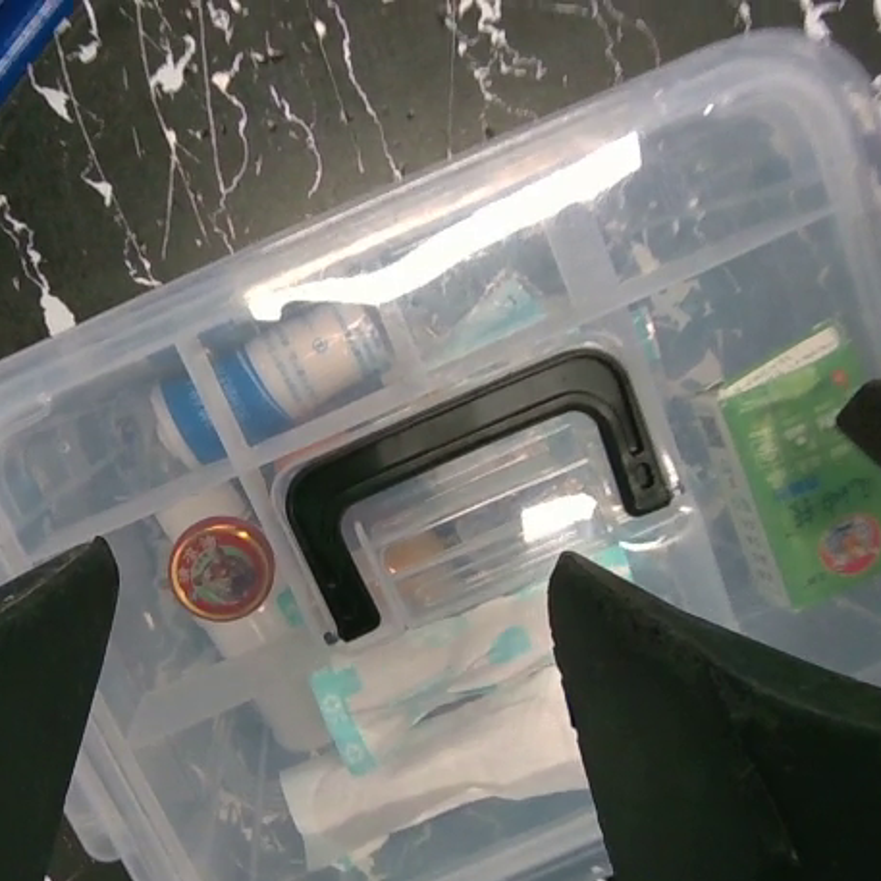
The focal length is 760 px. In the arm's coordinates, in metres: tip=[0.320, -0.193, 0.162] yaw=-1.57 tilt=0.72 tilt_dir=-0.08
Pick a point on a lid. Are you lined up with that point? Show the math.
Lid: at (592, 338)
Going straight down, the gripper lands at: (324, 546)
Offset right in the picture ≈ 0.057 m
Offset up in the picture ≈ 0.045 m
Picture right, in the arm's axes = (cos(yaw), sin(yaw)) = (cos(-1.57), sin(-1.57)) = (0.001, -1.000)
Picture up, in the arm's axes = (-sin(yaw), cos(yaw)) = (1.000, 0.001)
Move = offset right × picture right + offset up × picture up = 0.057 × (0.001, -1.000) + 0.045 × (1.000, 0.001) = (0.045, -0.057) m
Goal = tip + move = (0.320, -0.193) + (0.045, -0.057) = (0.365, -0.250) m
Length of the move = √(0.045² + (-0.057)²) = 0.073 m
Lined up (within 0.02 m)? 0.073 ≥ 0.02, so no
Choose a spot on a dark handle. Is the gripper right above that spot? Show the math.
Dark handle: at (579, 380)
Going straight down, the gripper lands at: (324, 546)
Offset right in the picture ≈ 0.053 m
Offset up in the picture ≈ 0.036 m
Picture right, in the arm's axes = (cos(yaw), sin(yaw)) = (cos(-1.57), sin(-1.57)) = (0.001, -1.000)
Picture up, in the arm's axes = (-sin(yaw), cos(yaw)) = (1.000, 0.001)
Move = offset right × picture right + offset up × picture up = 0.053 × (0.001, -1.000) + 0.036 × (1.000, 0.001) = (0.036, -0.053) m
Goal = tip + move = (0.320, -0.193) + (0.036, -0.053) = (0.356, -0.246) m
Length of the move = √(0.036² + (-0.053)²) = 0.064 m
Lined up (within 0.02 m)? 0.064 ≥ 0.02, so no
